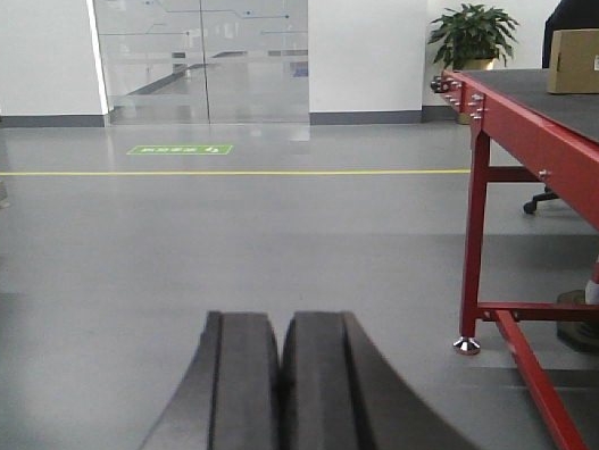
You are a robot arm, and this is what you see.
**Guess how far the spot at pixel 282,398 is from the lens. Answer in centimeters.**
Roughly 9.3 cm.

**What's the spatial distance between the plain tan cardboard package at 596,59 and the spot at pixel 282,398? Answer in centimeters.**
Roughly 159.1 cm.

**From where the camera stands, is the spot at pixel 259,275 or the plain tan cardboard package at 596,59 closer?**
The plain tan cardboard package at 596,59.

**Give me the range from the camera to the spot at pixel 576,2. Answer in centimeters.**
Roughly 262.4 cm.

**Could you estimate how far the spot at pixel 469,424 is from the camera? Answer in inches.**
Roughly 55.5 in.

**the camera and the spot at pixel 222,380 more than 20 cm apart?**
No.

